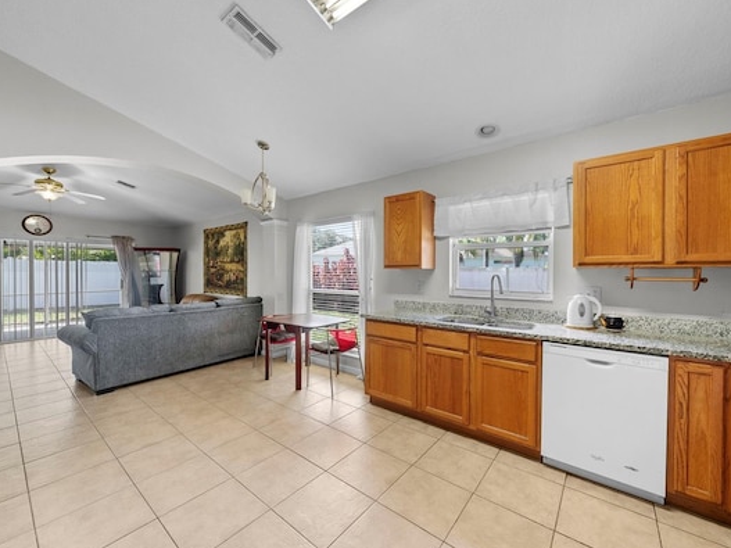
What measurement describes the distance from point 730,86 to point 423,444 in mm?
3014

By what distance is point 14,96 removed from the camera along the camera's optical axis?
2.59 metres

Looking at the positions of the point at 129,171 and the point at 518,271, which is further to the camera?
the point at 129,171

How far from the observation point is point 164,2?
2.00 meters

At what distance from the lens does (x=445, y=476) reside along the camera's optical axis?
2.00 meters

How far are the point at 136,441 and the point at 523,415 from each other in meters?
2.83

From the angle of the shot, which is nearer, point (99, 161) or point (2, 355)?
point (99, 161)

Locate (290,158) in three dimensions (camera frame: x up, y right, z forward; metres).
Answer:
(1.29, -0.84, 3.56)

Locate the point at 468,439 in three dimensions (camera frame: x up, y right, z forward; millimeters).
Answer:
(-1277, 790, 2449)

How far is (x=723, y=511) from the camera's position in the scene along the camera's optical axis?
161cm

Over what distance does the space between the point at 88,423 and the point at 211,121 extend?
292cm

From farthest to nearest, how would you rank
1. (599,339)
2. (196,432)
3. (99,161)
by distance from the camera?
(99,161), (196,432), (599,339)

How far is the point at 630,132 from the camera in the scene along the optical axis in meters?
2.28

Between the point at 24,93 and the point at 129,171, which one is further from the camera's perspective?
the point at 129,171

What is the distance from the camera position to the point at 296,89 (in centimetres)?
251

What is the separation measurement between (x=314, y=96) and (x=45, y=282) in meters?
6.92

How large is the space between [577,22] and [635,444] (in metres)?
2.33

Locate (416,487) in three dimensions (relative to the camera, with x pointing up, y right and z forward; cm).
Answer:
(-128, 31, 189)

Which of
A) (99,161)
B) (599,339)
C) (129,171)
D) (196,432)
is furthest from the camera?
(129,171)

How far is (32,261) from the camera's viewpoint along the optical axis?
232 inches

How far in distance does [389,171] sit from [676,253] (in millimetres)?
2450

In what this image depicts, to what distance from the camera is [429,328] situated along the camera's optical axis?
2620mm

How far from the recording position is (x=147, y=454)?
7.24ft
